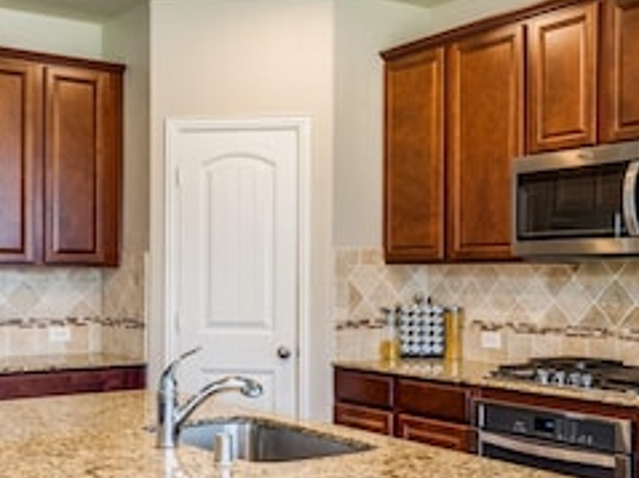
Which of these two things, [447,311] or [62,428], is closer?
[62,428]

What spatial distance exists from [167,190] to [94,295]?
0.92 metres

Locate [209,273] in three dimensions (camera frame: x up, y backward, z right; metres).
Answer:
(-0.17, -4.64, -0.54)

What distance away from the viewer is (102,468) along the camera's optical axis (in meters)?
2.05

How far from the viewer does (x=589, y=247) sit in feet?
12.0

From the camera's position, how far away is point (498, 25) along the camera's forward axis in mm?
4140

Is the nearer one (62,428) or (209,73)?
(62,428)

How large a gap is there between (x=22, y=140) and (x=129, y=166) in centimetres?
55

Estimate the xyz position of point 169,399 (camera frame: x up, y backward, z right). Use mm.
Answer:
(-399, -2348, -373)

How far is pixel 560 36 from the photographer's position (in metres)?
3.87

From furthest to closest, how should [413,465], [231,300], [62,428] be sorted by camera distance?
1. [231,300]
2. [62,428]
3. [413,465]

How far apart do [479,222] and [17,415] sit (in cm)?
224

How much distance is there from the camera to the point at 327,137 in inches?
181

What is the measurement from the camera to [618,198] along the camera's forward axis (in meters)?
3.57

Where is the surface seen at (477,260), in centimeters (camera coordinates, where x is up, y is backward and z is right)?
(-10, -427, 70)

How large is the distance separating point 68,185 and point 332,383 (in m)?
1.67

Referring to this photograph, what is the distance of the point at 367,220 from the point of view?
15.6ft

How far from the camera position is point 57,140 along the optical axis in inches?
189

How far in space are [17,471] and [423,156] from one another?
114 inches

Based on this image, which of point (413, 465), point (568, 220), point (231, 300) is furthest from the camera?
point (231, 300)

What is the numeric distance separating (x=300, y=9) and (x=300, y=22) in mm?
65

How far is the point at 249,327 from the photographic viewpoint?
459 centimetres

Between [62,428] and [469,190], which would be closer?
[62,428]
